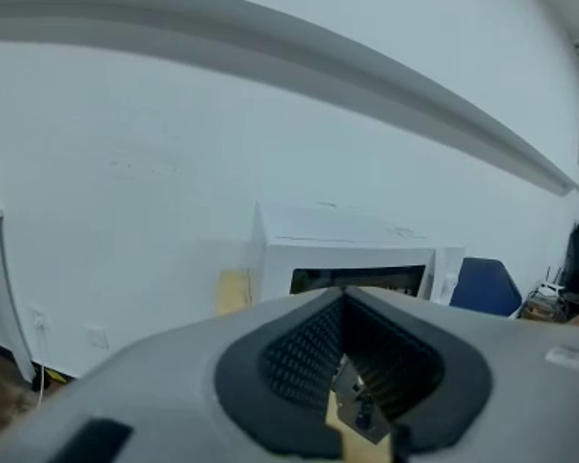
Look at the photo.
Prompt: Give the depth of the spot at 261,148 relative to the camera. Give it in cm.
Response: around 68.2 cm

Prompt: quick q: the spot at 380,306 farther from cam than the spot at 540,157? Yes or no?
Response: no

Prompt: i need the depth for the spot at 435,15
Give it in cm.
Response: around 47.1 cm

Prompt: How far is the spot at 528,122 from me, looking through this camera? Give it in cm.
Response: around 71.2 cm

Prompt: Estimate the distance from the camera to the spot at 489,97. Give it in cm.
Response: around 61.6 cm

